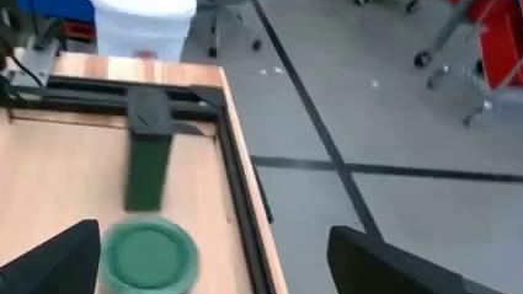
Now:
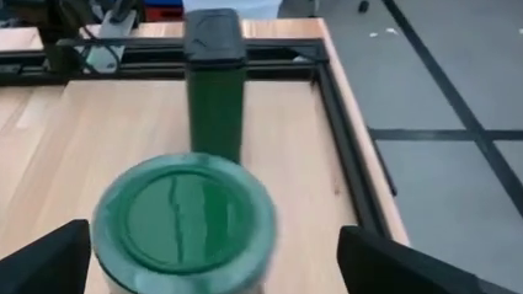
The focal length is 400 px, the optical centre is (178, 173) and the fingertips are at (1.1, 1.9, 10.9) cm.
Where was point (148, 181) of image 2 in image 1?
[127, 234]
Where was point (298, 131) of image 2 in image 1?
[200, 171]
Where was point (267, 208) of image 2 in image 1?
[195, 250]
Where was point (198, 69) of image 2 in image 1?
[139, 140]
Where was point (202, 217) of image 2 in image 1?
[159, 256]
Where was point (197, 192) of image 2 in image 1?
[156, 241]
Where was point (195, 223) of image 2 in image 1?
[155, 259]
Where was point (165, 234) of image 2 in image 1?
[140, 265]
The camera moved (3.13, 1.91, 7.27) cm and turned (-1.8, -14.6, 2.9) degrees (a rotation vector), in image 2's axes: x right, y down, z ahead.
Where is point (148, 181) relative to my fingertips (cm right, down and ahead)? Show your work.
In image 1: (127, 234)
Lens distortion: small
With the camera's turn undone = (127, 234) rotated by (1.8, 14.6, -2.9) degrees = (232, 221)
Shift in x = 232 − 148 = 84 px
Pixels from centre = 232 − 178 = 54 px
Depth = (focal length × move right − pixels from centre × move ahead) / shift = (400 × 3.13 − 54 × 7.27) / 84 = (1252 − 392.58) / 84 = 859.42 / 84 = 10.2 cm
Right of the camera = (x − centre x) × depth / focal length = (148 − 178) × 10.2 / 400 = -0.8 cm
Down from the camera = (y − centre y) × depth / focal length = (181 − 173) × 10.2 / 400 = 0.2 cm
From the fingertips = (right, down, depth) − fingertips = (-0.8, 0.2, 10.2) − (1.1, 1.9, 10.9) = (-1.9, -1.7, -0.7) cm
Between the fingers? maybe
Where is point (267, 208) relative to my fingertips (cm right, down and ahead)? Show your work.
In image 1: (195, 250)
Lens distortion: small
With the camera's turn undone = (195, 250) rotated by (1.8, 14.6, -2.9) degrees = (304, 237)
Shift in x = 304 − 267 = 37 px
Pixels from centre = 304 − 178 = 126 px
Depth = (focal length × move right − pixels from centre × move ahead) / shift = (400 × 3.13 − 126 × 7.27) / 37 = (1252 − 916.02) / 37 = 335.98 / 37 = 9.1 cm
Right of the camera = (x − centre x) × depth / focal length = (267 − 178) × 9.1 / 400 = 2.0 cm
Down from the camera = (y − centre y) × depth / focal length = (208 − 173) × 9.1 / 400 = 0.8 cm
From the fingertips = (right, down, depth) − fingertips = (2.0, 0.8, 9.1) − (1.1, 1.9, 10.9) = (0.9, -1.1, -1.8) cm
Between the fingers? maybe
